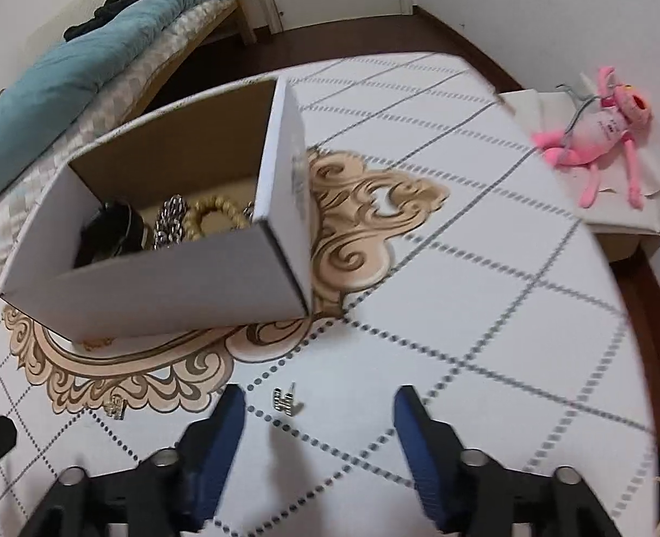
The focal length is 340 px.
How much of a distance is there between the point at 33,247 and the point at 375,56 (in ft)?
1.23

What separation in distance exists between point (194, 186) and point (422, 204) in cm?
15.9

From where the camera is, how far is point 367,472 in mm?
118

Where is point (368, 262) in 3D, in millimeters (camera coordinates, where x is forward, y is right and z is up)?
(174, 20, 3)

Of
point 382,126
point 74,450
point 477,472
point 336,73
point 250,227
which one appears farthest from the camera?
point 336,73

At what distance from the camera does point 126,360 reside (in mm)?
165

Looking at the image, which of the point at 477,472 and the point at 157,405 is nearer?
the point at 477,472

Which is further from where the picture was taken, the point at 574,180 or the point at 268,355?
the point at 574,180

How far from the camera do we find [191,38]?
0.86 m

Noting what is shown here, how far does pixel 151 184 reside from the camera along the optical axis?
22.0cm

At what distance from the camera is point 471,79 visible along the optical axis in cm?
27.3

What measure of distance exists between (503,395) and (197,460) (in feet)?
0.41

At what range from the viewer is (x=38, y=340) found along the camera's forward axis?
0.19 m

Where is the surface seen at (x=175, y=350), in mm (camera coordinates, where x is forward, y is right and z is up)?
(164, -84, -43)

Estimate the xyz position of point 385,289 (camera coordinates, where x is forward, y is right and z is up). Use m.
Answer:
(0.164, 0.027, -0.010)

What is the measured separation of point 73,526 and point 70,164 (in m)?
0.25

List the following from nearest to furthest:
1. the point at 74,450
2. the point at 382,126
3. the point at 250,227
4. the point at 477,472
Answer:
1. the point at 477,472
2. the point at 250,227
3. the point at 74,450
4. the point at 382,126

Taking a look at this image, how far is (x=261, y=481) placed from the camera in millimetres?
122

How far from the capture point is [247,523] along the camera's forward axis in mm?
111

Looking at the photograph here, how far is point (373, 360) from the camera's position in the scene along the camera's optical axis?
145mm

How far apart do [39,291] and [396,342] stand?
0.18 metres

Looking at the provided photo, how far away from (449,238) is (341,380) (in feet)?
0.31
